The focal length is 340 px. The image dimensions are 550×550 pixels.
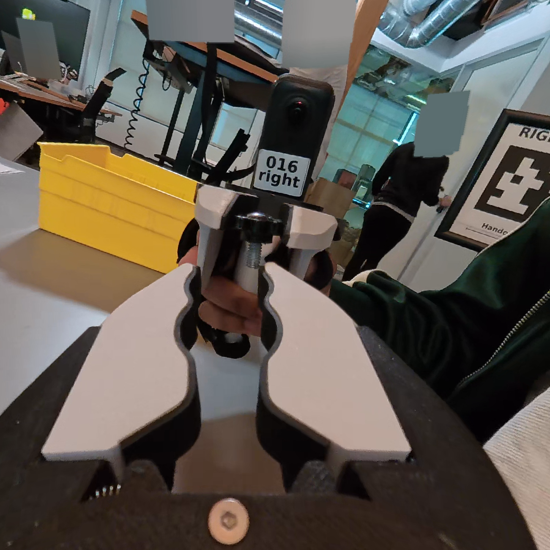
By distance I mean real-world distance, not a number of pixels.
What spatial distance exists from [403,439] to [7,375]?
0.768 feet

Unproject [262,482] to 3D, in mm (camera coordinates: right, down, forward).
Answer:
(-9, 133, 211)

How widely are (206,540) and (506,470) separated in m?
0.278

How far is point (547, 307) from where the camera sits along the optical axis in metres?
0.296

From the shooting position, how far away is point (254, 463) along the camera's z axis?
0.222 meters

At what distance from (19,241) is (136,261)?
0.130 meters

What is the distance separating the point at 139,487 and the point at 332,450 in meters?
0.035

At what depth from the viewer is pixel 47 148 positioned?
1.225 feet

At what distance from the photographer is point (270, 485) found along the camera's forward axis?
21.2cm

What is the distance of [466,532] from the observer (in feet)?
0.178

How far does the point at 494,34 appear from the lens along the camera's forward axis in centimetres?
331.8

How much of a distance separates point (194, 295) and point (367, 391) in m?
0.061

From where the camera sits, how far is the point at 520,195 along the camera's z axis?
0.853 metres

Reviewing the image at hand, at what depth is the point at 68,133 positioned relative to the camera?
325.8 cm

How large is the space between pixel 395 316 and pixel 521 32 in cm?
372.8

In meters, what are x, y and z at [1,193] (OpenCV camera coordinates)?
(-0.393, -0.116, 0.449)

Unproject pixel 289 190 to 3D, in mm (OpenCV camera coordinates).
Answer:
(9, -66, 277)

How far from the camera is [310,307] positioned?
0.101 metres
